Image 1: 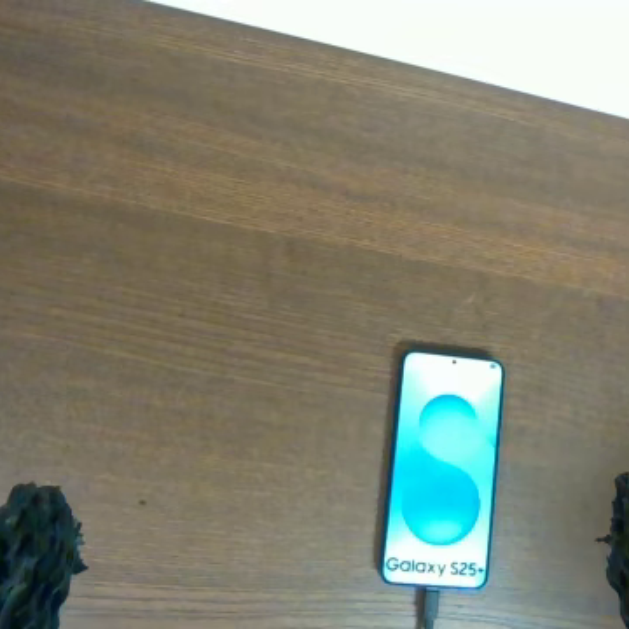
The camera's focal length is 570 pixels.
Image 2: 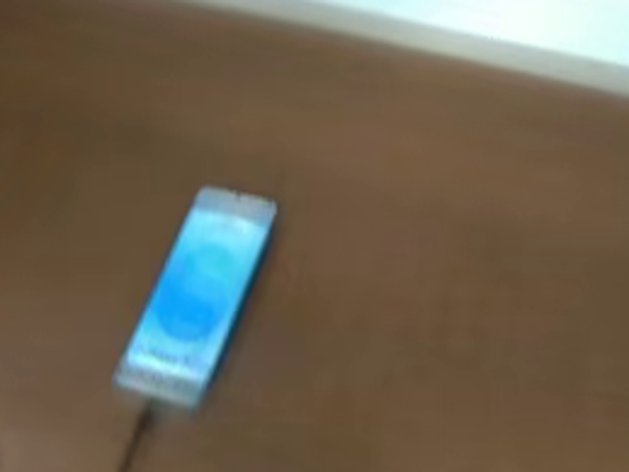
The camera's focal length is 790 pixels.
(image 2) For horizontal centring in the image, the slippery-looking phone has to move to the right.
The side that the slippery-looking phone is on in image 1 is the right.
